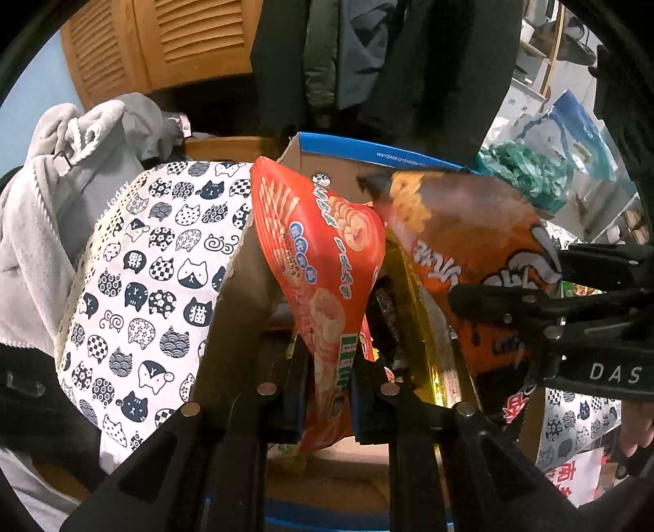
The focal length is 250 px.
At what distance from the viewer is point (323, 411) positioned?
0.091 meters

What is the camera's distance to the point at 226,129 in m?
0.661

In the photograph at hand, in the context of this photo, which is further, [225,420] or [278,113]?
[278,113]

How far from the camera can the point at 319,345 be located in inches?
3.33

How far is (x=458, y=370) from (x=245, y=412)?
17.9cm

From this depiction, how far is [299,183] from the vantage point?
0.094 metres

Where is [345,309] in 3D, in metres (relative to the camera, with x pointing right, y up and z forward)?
(0.007, -0.012, 0.087)

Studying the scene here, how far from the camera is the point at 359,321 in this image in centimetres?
9.1

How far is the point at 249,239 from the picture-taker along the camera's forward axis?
16.4 cm

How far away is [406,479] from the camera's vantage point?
41mm

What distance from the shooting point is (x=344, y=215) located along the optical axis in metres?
0.102

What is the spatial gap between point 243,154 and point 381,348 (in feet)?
2.303

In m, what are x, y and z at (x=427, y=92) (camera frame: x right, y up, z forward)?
(0.236, 0.423, 0.430)

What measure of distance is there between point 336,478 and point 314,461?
0.026m

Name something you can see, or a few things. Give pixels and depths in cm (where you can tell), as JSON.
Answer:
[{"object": "cat-print tablecloth", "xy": [155, 262], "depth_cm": 27.1}, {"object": "red snack bag", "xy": [322, 262], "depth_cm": 8.6}, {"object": "orange bag", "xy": [470, 245]}, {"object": "open cardboard box", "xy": [367, 154], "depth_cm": 22.7}]

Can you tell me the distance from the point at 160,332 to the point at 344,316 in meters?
0.253

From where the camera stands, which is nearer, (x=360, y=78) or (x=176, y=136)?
(x=360, y=78)

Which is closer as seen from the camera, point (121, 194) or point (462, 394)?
point (462, 394)
